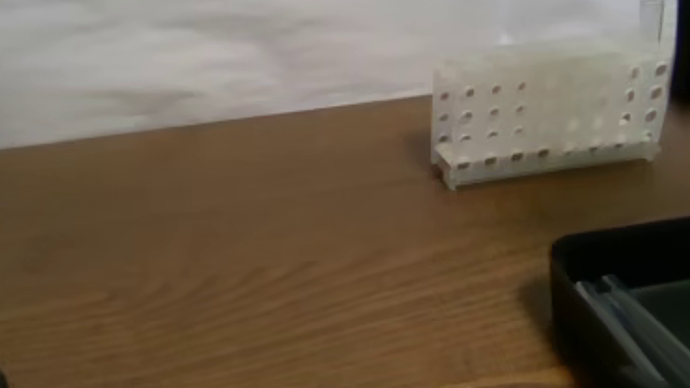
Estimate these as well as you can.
- sensor-to-white rack @ column 549, row 114 distance: 478 millimeters.
- pixel column 155, row 2 camera distance: 552 millimeters.
- depth order pixel column 506, row 112 vs pixel column 592, row 30 - farther: Pixel column 592, row 30.
